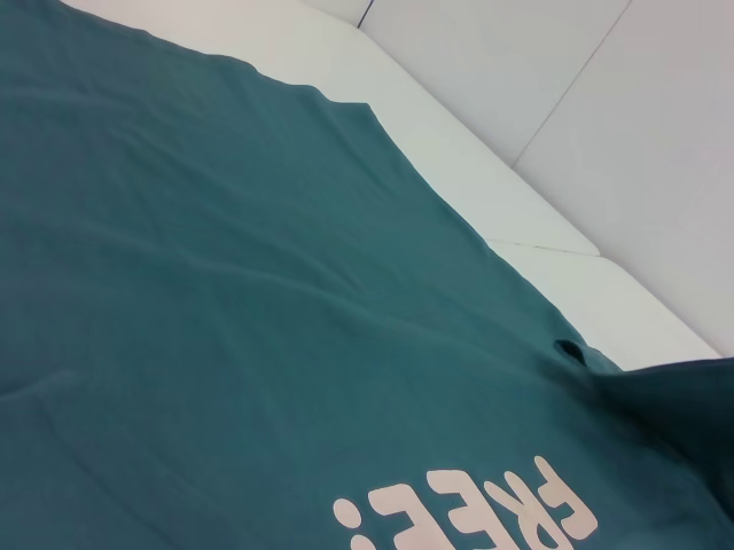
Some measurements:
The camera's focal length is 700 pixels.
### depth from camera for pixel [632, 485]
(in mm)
~433 millimetres.

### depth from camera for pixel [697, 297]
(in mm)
~827 millimetres.

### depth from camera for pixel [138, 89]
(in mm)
~498 millimetres.

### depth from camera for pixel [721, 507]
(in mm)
~467 millimetres.

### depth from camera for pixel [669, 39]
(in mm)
~842 millimetres.

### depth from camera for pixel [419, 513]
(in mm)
~306 millimetres.

